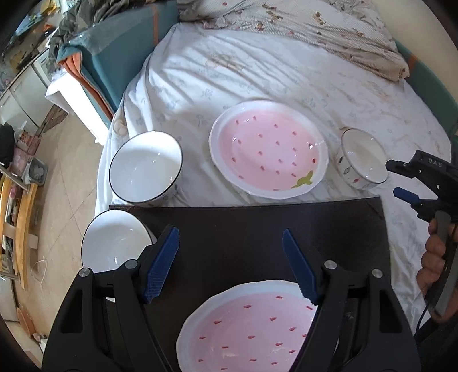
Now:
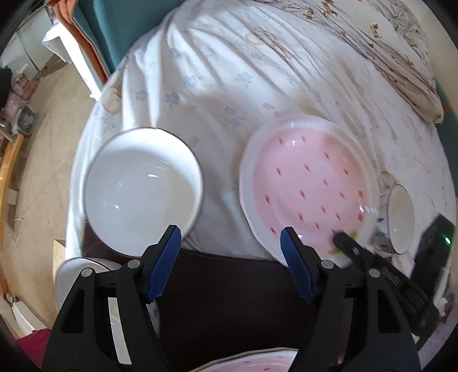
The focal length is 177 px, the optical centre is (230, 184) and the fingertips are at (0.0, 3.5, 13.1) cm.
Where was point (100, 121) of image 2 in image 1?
[114, 141]
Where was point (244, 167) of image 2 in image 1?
[211, 144]
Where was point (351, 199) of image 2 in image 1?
[303, 150]
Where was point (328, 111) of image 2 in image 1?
[275, 97]
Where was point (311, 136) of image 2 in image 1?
[260, 115]
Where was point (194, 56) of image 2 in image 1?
[170, 88]
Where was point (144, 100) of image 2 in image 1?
[142, 124]
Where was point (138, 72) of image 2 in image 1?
[134, 107]
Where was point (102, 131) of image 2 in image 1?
[116, 147]
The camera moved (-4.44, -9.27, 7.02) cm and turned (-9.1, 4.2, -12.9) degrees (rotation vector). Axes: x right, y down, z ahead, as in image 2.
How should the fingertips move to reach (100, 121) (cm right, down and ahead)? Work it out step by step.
Same point in image 1: (114, 141)
Lens distortion: too large to triangulate
Estimated depth ~ 17.5 cm
Right of the camera ~ -17.1 cm
Down from the camera ~ -8.2 cm
From the fingertips = (right, down, depth) - fingertips = (-17.1, -8.2, 17.5) - (0.0, 3.5, 13.1) = (-17.1, -11.7, 4.4) cm
Between the fingers? no
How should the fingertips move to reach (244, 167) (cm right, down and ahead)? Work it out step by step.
Same point in image 1: (211, 144)
Lens distortion: small
Without the rotation = (211, 144) rotated by (9.1, -4.2, 12.9) degrees = (210, 108)
Disparity in y = 108 - 167 = -59 px
Pixels from centre = 108 - 184 = -76 px
Depth = (focal length * move down - pixels from centre * move ahead) / disparity = (177 * (-9.27) - (-76) * 7.02) / (-59) = (-1640.79 - (-533.52)) / (-59) = -1107.27 / (-59) = 18.8 cm
Right of the camera = (x - centre x) * depth / focal length = (244 - 230) * 18.8 / 177 = 1.5 cm
Down from the camera = (y - centre y) * depth / focal length = (167 - 184) * 18.8 / 177 = -1.8 cm
From the fingertips = (right, down, depth) - fingertips = (1.5, -1.8, 18.8) - (0.0, 3.5, 13.1) = (1.5, -5.3, 5.7) cm
Between the fingers? no
